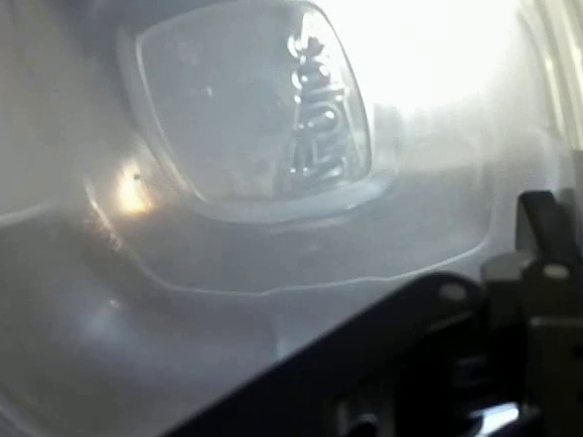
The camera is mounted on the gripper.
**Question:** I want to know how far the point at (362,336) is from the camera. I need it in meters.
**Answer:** 0.109m.

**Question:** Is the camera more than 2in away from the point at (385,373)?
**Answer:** yep

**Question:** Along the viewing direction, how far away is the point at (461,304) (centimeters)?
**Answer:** Close to 11.6cm.

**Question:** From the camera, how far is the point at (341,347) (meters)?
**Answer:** Maybe 0.108m.

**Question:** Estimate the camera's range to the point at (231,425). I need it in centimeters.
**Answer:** Somewhere near 9.5cm.

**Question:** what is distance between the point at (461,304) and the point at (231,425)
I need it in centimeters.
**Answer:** Close to 4.2cm.

